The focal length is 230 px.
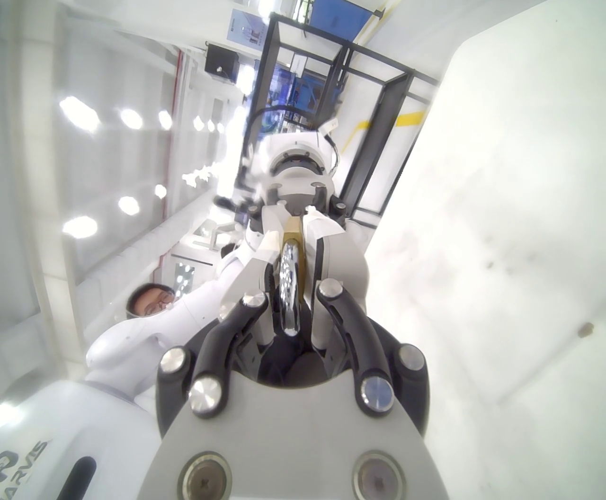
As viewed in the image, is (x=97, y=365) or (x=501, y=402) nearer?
(x=501, y=402)

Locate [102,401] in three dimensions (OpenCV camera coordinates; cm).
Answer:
(-26.8, 22.9, 29.7)

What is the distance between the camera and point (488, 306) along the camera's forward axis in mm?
252

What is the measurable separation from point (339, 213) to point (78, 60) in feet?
15.366

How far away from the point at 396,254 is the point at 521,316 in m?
0.252

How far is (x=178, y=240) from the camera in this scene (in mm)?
5746

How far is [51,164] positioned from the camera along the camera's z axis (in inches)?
110.67

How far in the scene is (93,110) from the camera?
10.800ft

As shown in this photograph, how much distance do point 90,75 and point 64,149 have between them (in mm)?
1140

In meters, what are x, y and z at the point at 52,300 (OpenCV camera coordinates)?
(-3.726, 0.970, 3.302)

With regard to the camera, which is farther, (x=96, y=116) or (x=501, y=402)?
(x=96, y=116)

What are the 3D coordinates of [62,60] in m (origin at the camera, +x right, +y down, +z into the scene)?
(-3.026, -2.300, 2.671)

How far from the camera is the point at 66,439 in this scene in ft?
0.749

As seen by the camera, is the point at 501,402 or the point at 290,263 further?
the point at 501,402

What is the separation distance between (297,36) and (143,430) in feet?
13.932

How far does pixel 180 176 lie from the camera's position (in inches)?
221.73

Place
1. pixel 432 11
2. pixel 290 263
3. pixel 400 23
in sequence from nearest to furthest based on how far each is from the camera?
pixel 290 263, pixel 432 11, pixel 400 23

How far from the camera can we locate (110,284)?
4.285 metres

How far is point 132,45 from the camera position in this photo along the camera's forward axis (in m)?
3.503

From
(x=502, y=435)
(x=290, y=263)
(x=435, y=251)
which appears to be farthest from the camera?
(x=435, y=251)

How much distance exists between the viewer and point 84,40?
2.845 meters

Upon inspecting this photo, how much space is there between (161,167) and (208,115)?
1642 mm

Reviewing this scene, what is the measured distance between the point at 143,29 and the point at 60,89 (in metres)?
1.413
